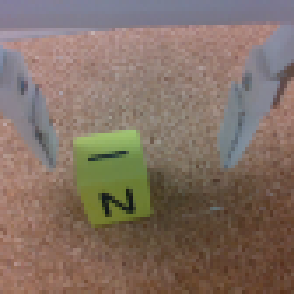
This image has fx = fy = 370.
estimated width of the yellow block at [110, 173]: 0.033 m
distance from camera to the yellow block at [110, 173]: 0.176 m
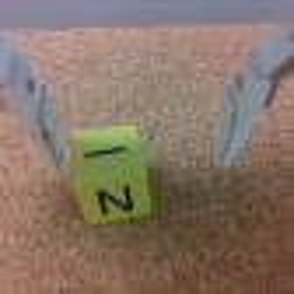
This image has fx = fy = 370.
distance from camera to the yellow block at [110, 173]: 0.170 m
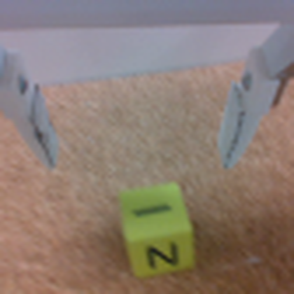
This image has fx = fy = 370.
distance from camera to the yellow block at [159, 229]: 0.189 m
